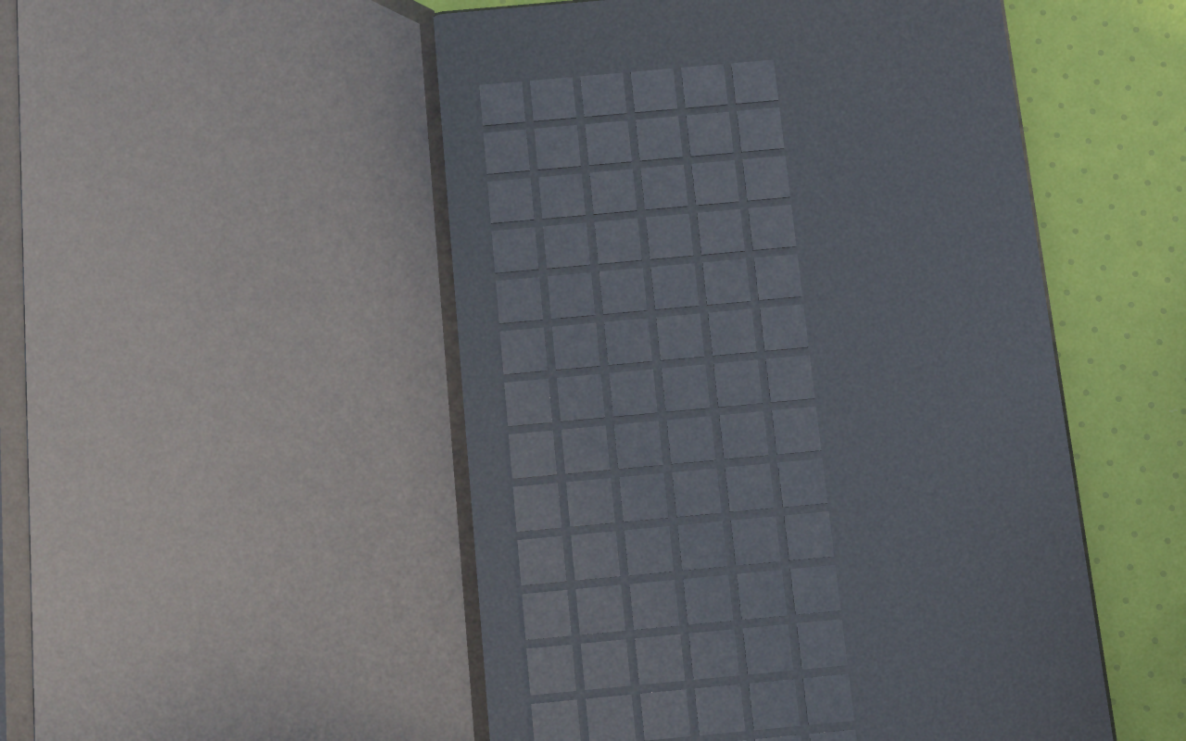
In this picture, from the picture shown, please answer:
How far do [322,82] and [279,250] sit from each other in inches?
2.71

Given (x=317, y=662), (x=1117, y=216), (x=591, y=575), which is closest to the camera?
(x=317, y=662)

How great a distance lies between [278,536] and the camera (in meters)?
0.478

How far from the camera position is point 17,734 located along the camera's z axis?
0.388 meters

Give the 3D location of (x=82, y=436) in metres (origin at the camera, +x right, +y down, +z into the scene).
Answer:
(-0.135, 0.018, 0.421)

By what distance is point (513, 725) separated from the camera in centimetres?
55.1

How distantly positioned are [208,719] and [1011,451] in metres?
0.295

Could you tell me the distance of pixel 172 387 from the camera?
45.2 cm

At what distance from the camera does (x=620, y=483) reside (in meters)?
0.567

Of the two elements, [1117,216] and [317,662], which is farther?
[1117,216]

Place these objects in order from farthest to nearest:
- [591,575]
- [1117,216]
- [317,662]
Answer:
1. [1117,216]
2. [591,575]
3. [317,662]

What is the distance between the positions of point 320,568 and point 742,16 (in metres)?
0.266

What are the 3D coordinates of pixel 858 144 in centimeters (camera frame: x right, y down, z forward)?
(9.9, -8.4, 59.3)

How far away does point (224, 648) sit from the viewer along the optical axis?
1.480ft

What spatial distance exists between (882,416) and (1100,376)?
8.6 cm

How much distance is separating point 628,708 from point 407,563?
9.4cm

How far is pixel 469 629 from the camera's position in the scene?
1.810 feet

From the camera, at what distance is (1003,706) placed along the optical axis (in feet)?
1.816

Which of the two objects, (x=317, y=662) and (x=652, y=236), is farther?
(x=652, y=236)

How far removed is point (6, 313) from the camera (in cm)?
40.8

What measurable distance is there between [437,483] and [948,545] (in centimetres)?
18.2

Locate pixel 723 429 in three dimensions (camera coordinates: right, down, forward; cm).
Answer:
(4.7, 2.1, 57.1)

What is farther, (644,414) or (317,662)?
(644,414)
